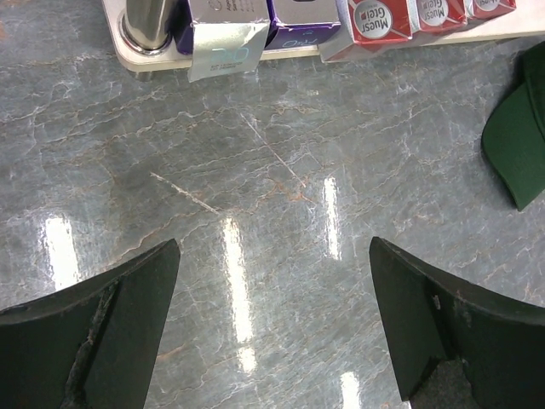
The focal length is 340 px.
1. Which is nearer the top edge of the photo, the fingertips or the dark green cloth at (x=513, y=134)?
the dark green cloth at (x=513, y=134)
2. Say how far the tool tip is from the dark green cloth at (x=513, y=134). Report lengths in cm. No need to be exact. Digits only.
43
